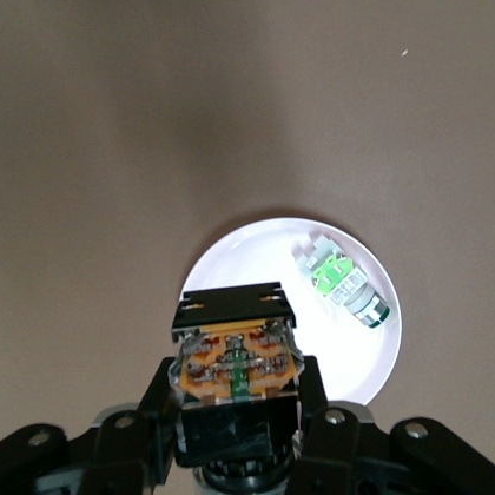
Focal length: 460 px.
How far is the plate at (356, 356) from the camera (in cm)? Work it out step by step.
Physical span: about 17.1 cm
Opposite edges: (225, 237), (396, 356)
Apparent span = sqrt((396 - 225)^2 + (356 - 237)^2) = 208 px
Depth = focal length * physical span / apparent span = 460 * 17.1 / 208 = 37.8 cm
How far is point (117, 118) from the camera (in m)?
0.376
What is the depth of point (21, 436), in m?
0.107
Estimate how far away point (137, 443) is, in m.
0.106
